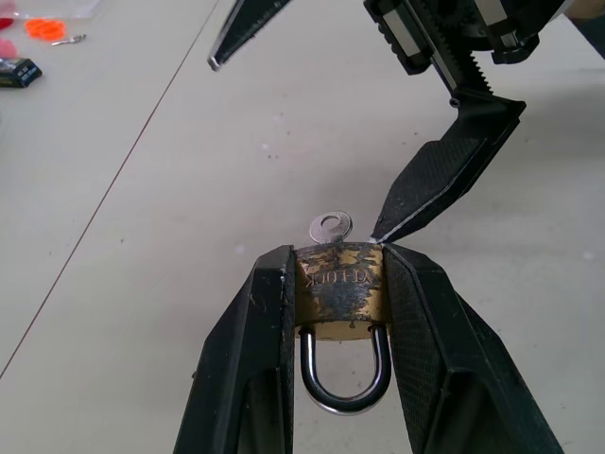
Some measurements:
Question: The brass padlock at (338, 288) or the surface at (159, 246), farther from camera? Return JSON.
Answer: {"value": "surface at (159, 246)"}

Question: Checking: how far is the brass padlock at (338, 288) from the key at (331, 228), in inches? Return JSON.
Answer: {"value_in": 0.9}

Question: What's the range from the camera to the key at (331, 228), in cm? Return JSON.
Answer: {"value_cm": 10.7}

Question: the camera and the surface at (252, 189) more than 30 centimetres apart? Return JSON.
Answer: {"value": false}

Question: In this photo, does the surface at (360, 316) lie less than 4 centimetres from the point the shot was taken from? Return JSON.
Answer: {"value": false}

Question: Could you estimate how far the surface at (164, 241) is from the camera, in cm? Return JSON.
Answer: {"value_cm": 20.7}

